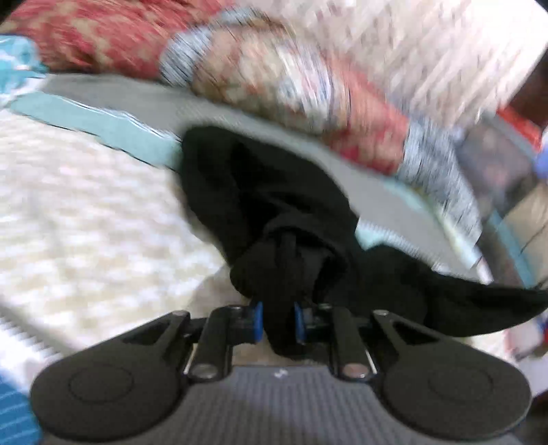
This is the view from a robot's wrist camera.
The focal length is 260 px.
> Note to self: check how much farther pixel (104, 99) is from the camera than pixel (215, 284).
Just about 7.0 centimeters.
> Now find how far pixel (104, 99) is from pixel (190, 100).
Roughly 17.1 centimeters.
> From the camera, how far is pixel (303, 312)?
Roughly 10.6 centimeters from the viewpoint.
